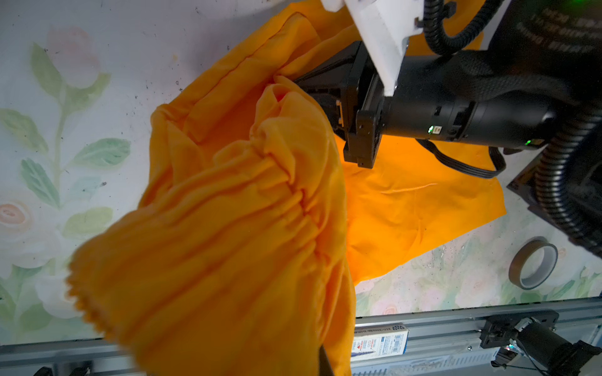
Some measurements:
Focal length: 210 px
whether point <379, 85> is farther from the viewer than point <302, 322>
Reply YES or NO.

YES

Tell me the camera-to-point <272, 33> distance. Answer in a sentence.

I'd estimate 19.3 cm.

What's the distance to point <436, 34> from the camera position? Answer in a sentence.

That's 11.3 cm.

